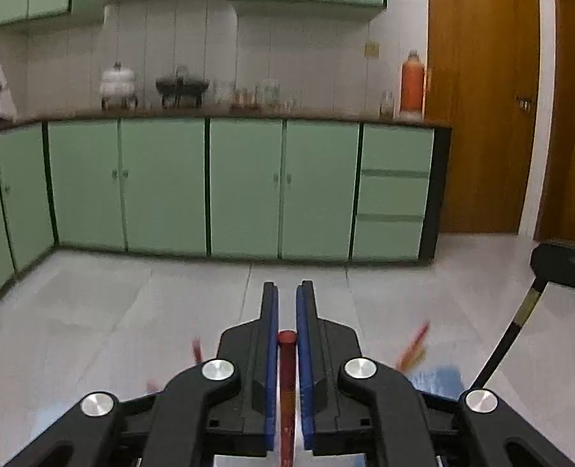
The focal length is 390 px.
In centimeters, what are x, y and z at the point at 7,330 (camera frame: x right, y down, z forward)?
(-113.2, 43.2, 126.4)

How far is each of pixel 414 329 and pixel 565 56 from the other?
2.112 meters

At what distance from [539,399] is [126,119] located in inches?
84.26

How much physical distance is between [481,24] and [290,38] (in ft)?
4.153

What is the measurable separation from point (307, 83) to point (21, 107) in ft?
6.416

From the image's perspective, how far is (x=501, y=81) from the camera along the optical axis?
7.139ft

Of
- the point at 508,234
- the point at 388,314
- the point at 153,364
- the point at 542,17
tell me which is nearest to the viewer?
the point at 153,364

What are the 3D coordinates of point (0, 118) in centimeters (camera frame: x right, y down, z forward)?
(-142.8, -52.8, 149.2)

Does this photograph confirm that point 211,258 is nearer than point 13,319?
No

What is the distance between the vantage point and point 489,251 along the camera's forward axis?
2263 mm

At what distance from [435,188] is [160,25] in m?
1.863

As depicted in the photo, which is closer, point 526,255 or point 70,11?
point 70,11

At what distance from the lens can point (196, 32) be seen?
2079 millimetres

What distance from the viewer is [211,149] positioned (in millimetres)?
1812

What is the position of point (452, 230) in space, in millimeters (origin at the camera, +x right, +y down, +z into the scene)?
(1149, 1, 2561)

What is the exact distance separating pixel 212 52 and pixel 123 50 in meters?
0.595

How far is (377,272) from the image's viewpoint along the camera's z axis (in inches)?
79.38

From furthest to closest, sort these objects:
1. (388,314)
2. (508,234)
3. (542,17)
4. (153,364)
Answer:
(508,234)
(542,17)
(388,314)
(153,364)

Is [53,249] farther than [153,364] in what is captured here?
Yes

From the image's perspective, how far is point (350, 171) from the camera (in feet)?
6.054

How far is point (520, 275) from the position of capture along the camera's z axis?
6.410 ft

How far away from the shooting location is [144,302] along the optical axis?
1.631m

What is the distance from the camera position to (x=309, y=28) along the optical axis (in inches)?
81.86
